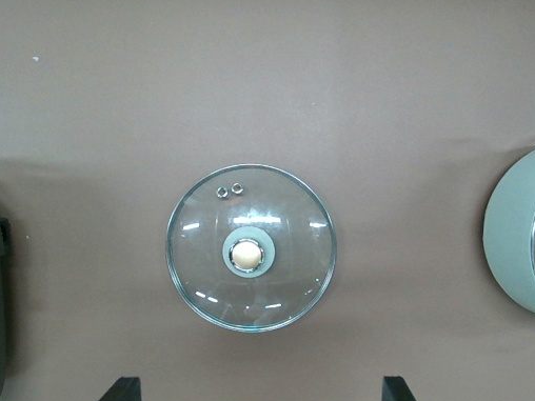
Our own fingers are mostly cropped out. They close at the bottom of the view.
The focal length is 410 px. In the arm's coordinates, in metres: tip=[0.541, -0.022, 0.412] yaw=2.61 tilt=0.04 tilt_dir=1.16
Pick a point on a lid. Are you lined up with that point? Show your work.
Lid: pixel (251, 243)
Going straight down, the gripper lands at: (280, 237)
Error right in the image ~ -0.036 m
Error up in the image ~ 0.000 m
Image right, in the arm's axes = (cos(yaw), sin(yaw)) = (cos(2.61), sin(2.61)) = (-0.862, 0.507)
Image up, in the arm's axes = (-sin(yaw), cos(yaw)) = (-0.507, -0.862)
Move = error right * image right + error up * image up = -0.036 * (-0.862, 0.507) + 0.000 * (-0.507, -0.862) = (0.031, -0.018) m
Goal = tip + move = (0.541, -0.022) + (0.031, -0.018) = (0.572, -0.040) m
Length of the move = sqrt(0.031**2 + (-0.018)**2) = 0.036 m
Lined up (within 0.02 m)? 0.036 >= 0.02, so no
